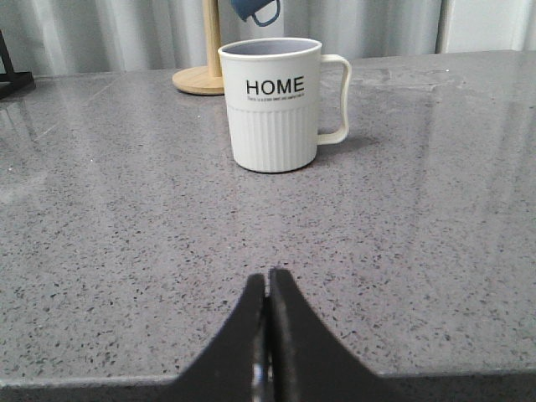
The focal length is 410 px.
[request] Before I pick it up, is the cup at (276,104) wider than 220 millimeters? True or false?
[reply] False
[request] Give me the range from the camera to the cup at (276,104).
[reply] Approx. 318 millimeters
